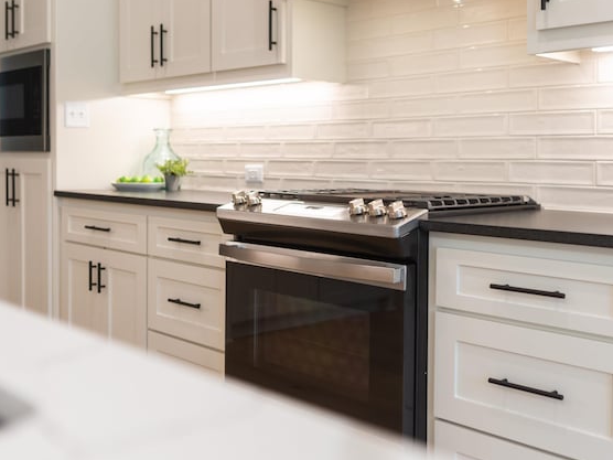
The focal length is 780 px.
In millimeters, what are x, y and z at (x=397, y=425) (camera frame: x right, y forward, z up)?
(240, 2052, -515)

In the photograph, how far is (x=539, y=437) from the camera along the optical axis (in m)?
1.85

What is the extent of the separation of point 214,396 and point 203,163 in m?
3.33

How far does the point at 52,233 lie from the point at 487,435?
2438 mm

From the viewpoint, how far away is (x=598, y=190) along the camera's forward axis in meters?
2.38

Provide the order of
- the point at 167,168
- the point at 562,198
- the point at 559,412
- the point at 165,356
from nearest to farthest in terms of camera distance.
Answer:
the point at 559,412, the point at 562,198, the point at 165,356, the point at 167,168

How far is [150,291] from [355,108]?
3.58 feet

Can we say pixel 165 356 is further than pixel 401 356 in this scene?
Yes

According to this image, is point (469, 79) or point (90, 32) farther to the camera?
point (90, 32)

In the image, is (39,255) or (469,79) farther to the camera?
(39,255)

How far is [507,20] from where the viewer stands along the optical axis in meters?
2.59

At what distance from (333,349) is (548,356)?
623 mm

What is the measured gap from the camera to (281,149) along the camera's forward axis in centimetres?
343

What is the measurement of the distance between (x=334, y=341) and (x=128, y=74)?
2101 millimetres

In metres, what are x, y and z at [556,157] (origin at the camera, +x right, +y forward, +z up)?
(0.79, 2.48, 0.23)

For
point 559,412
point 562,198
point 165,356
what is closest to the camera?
point 559,412

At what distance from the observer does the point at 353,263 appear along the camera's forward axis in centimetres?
211

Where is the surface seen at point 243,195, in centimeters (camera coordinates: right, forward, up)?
(-20, 250, 11)

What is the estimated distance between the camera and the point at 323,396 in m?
2.24

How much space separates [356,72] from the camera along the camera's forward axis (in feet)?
10.1

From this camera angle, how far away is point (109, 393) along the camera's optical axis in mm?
590

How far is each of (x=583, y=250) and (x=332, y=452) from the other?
4.69ft

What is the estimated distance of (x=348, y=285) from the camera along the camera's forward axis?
2.15 m
